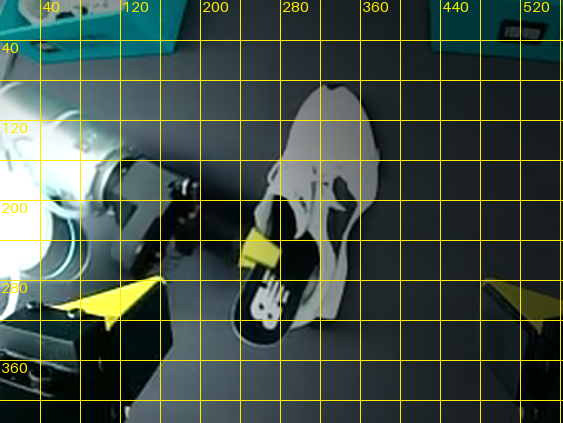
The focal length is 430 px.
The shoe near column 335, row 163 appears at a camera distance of 470 millimeters.
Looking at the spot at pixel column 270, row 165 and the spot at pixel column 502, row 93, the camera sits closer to the spot at pixel column 502, row 93.
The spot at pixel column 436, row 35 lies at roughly 467 millimeters from the camera.
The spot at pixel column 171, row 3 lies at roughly 609 millimeters from the camera.
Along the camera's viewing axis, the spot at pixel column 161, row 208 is 407 millimeters out.
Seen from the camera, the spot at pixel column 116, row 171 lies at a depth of 426 millimeters.
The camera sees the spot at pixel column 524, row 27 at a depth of 391 millimeters.
